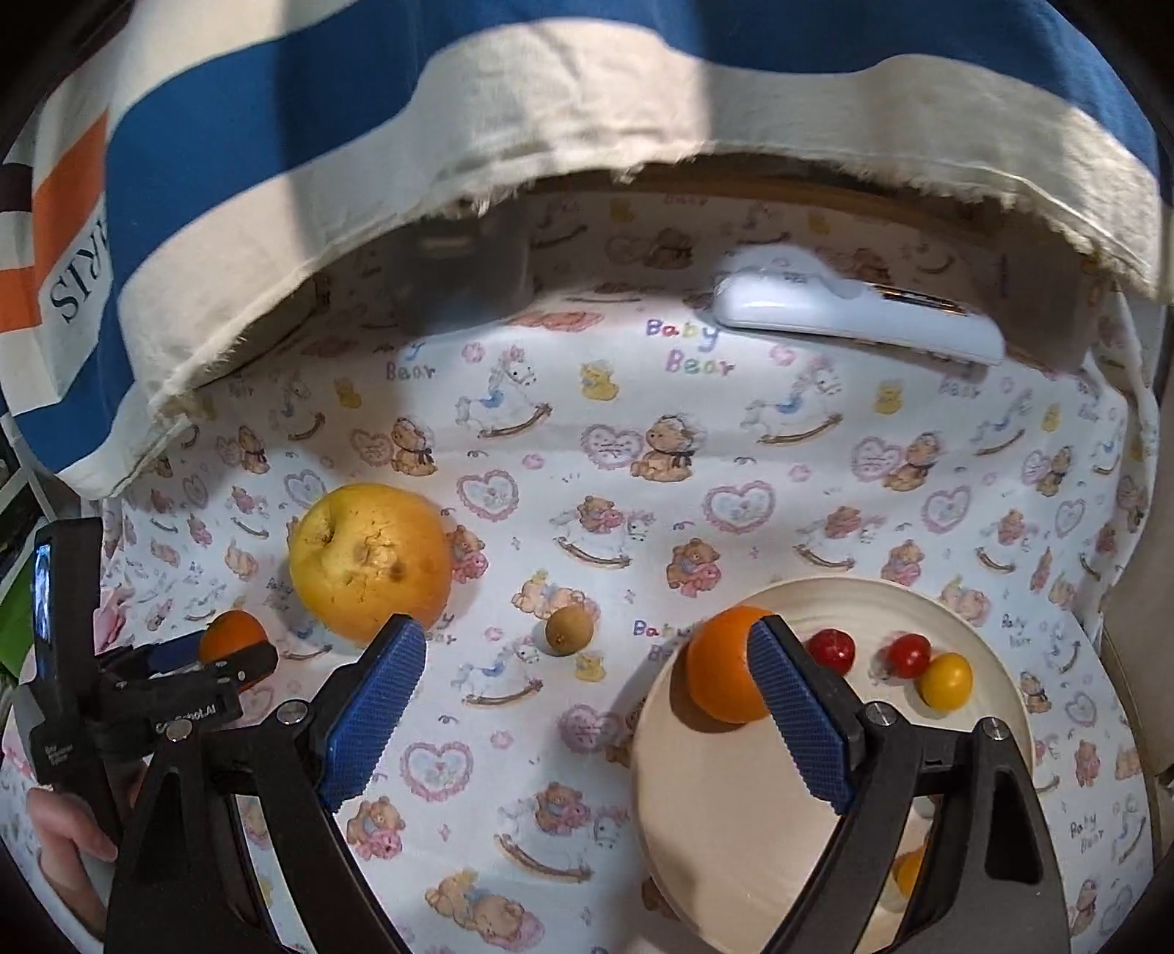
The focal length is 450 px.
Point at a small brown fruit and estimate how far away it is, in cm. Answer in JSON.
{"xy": [569, 628], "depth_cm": 21.4}
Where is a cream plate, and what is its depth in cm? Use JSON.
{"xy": [734, 808], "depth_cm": 14.2}
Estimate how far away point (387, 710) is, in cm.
8.4
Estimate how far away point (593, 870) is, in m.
0.132
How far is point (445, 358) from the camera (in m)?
0.191
